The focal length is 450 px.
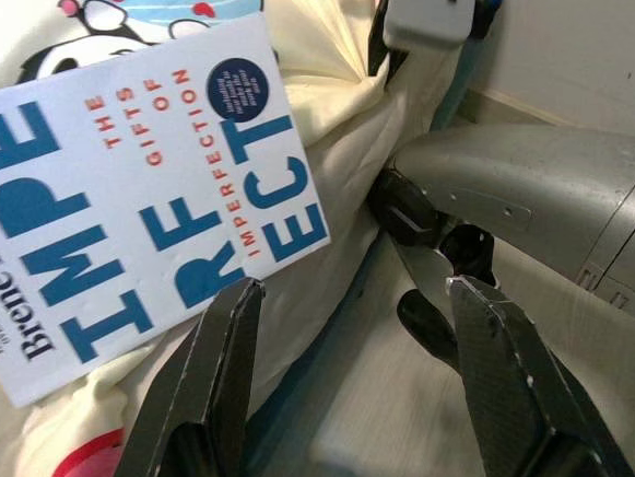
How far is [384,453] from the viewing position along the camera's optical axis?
0.630 metres

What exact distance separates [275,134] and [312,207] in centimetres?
4.5

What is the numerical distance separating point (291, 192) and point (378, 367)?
1.669 ft

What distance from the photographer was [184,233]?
0.756ft

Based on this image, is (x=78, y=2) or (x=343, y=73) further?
(x=343, y=73)

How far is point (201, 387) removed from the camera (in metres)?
0.073

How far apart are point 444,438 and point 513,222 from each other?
450mm

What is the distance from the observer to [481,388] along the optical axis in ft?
0.304

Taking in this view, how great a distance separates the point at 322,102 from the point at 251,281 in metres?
0.245

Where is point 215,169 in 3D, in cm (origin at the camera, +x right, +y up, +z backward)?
(-5.2, 3.6, -23.3)

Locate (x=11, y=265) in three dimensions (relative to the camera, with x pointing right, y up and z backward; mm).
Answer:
(-135, -12, -198)

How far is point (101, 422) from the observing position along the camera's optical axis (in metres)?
0.215

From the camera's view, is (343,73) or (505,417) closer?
(505,417)

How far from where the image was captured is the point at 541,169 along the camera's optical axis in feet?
0.924

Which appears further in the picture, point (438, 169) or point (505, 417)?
point (438, 169)

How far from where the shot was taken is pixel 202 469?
7.4 centimetres

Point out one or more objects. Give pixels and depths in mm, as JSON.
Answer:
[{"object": "grey robot leg", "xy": [537, 192], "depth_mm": 281}]

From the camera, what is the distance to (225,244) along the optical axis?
241mm
